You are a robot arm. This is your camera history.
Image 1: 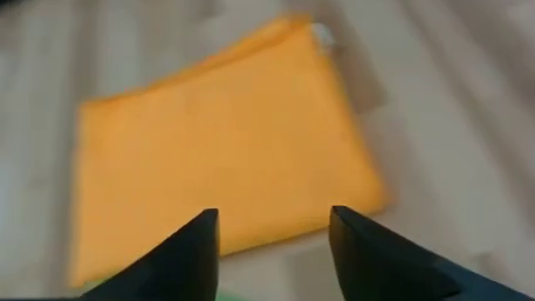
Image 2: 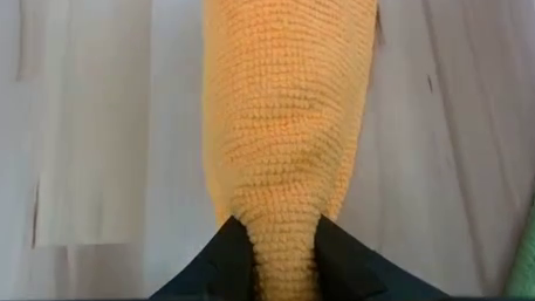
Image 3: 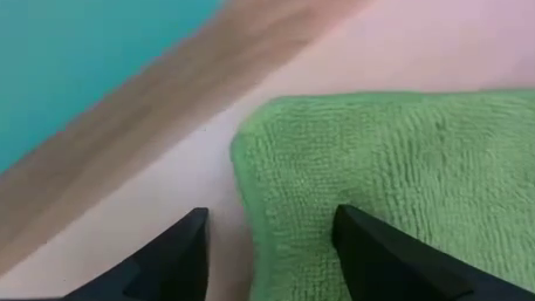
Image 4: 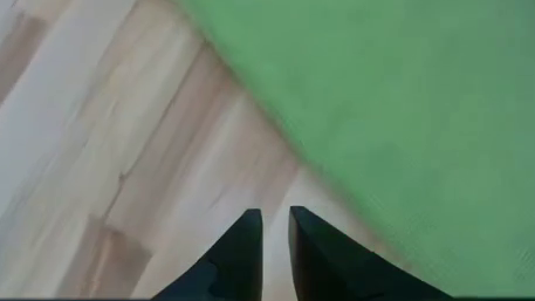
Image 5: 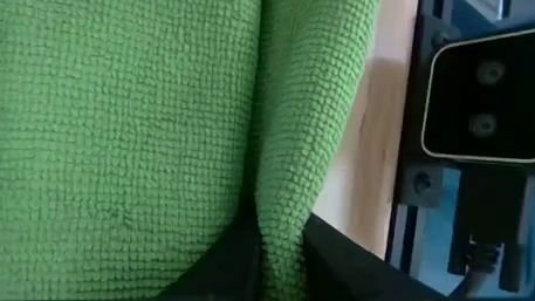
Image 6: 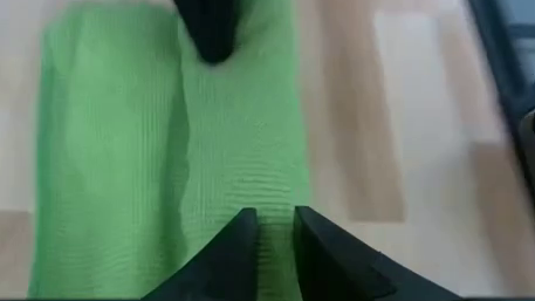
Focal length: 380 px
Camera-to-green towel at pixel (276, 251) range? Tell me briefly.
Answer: Looks like 11.1cm.
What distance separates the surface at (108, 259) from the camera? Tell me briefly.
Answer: Looks like 13.2cm.
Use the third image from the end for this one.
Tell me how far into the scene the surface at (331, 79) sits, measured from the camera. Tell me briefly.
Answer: Maybe 20.0cm.
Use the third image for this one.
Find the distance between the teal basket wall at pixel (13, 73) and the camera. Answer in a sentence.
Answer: It's roughly 10.7cm from the lens.
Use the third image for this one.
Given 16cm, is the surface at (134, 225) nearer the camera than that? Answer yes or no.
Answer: Yes.
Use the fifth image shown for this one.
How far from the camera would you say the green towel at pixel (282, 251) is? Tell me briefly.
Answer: Somewhere near 8.7cm.
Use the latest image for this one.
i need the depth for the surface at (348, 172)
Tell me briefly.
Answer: Approximately 17.7cm.
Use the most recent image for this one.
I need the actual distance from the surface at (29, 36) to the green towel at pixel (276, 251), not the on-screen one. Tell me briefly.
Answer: Estimated: 16.8cm.
